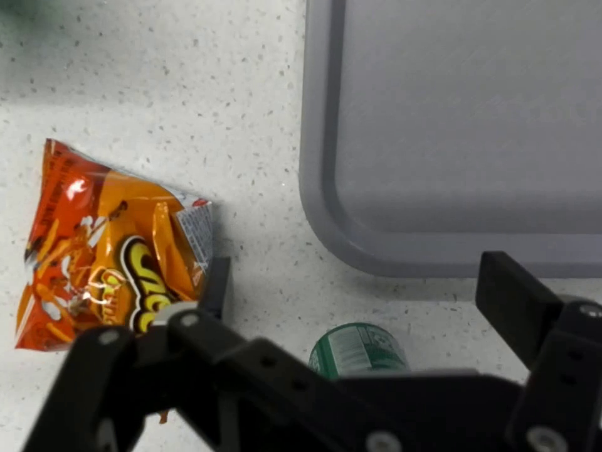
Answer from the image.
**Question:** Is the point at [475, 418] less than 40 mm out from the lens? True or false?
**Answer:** False.

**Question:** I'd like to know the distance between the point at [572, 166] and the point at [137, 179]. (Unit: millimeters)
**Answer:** Roughly 231 mm.

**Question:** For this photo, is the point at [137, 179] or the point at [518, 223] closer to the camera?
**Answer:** The point at [137, 179].

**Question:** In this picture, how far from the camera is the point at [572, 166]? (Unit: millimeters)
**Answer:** Roughly 259 mm.

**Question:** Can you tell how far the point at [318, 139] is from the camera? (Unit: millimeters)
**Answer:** Roughly 230 mm.

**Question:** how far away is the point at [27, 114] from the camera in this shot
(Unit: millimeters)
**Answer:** Roughly 223 mm.

